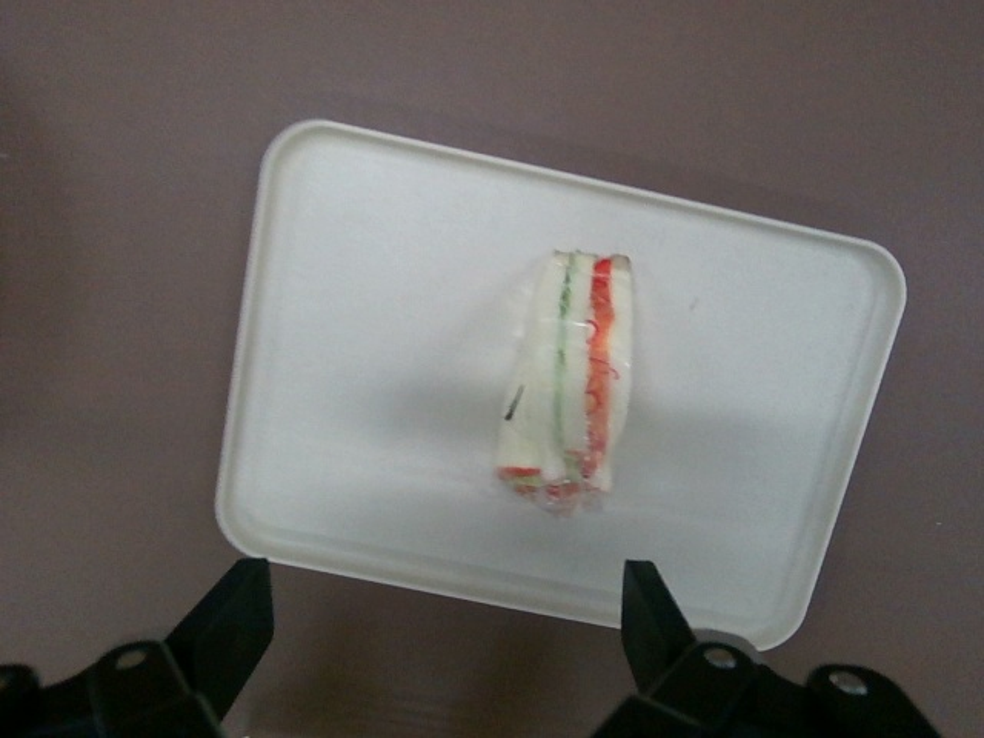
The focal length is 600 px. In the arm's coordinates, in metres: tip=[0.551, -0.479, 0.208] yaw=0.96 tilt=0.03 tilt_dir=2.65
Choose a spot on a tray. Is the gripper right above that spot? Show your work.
Tray: at (397, 252)
Spot straight below the gripper: (475, 416)
Gap right in the picture ≈ -0.044 m
Gap up in the picture ≈ 0.099 m
Picture right, in the arm's axes = (cos(yaw), sin(yaw)) = (cos(0.96), sin(0.96)) = (0.574, 0.819)
Picture up, in the arm's axes = (-sin(yaw), cos(yaw)) = (-0.819, 0.574)
Move = gap right × picture right + gap up × picture up = -0.044 × (0.574, 0.819) + 0.099 × (-0.819, 0.574) = (-0.106, 0.021) m
Goal = tip + move = (0.551, -0.479) + (-0.106, 0.021) = (0.445, -0.458) m
Length of the move = √((-0.106)² + 0.021²) = 0.108 m
Lined up (within 0.02 m)? 0.108 ≥ 0.02, so no
